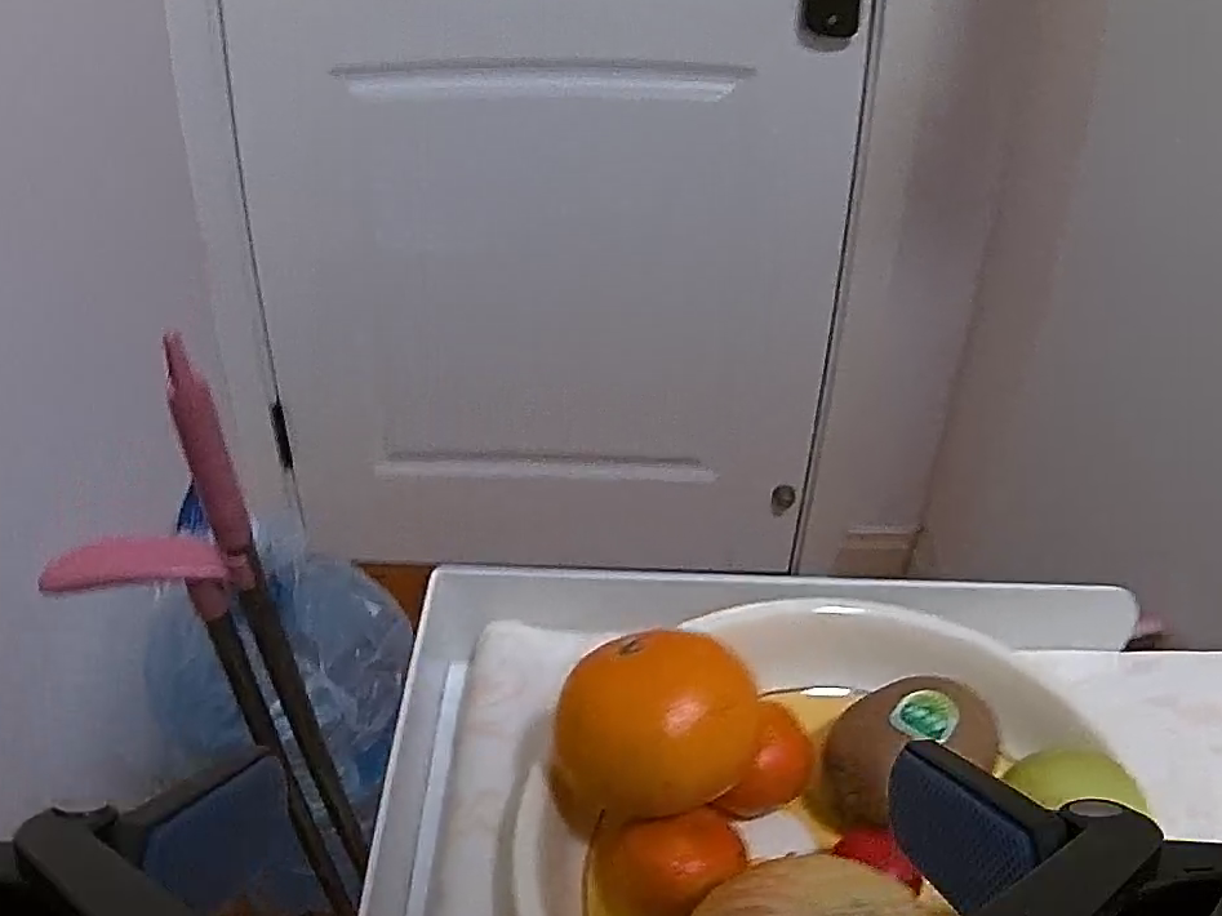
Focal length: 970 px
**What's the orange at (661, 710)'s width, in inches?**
2.1 in.

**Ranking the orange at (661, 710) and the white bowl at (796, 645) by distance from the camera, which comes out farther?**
The white bowl.

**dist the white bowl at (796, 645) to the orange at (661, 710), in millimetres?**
99 mm.

